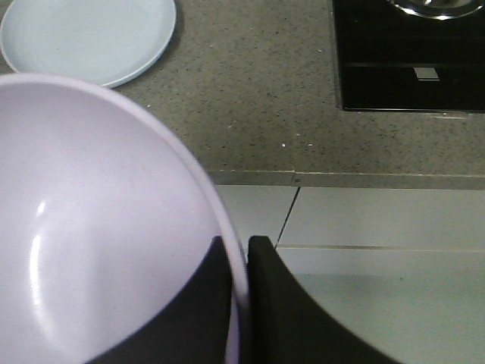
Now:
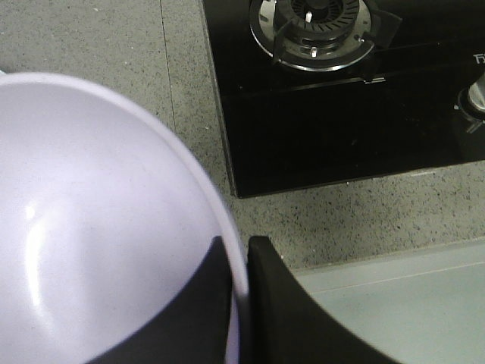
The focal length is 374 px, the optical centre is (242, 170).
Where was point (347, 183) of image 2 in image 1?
[444, 114]
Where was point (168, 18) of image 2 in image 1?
out of view
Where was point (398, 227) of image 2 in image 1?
out of view
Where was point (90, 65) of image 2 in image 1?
out of view
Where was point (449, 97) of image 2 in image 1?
out of view
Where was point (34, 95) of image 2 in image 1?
moved
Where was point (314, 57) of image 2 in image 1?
[427, 4]
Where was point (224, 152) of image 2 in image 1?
[333, 73]
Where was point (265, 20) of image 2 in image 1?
out of view
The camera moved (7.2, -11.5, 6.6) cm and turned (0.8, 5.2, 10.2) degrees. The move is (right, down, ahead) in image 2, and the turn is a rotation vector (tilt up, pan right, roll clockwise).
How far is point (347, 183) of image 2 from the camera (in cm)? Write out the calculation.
In image 1: (444, 114)
Lens distortion: small
With the camera's turn undone = (444, 114) rotated by (-0.8, -5.2, -10.2) degrees = (390, 91)
Disparity in y = 91 - 183 = -92 px
Pixels from centre = 91 - 170 = -79 px
Depth = (focal length · move down - pixels from centre · move ahead) / disparity = (374 · (-11.5) - (-79) · 6.6) / (-92) = (-4301 - (-521.4)) / (-92) = -3779.6 / (-92) = 41.1 cm
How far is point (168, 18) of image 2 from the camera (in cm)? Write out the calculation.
In image 1: out of view, so can't triangulate
Depth by eye ≈ 53.0 cm
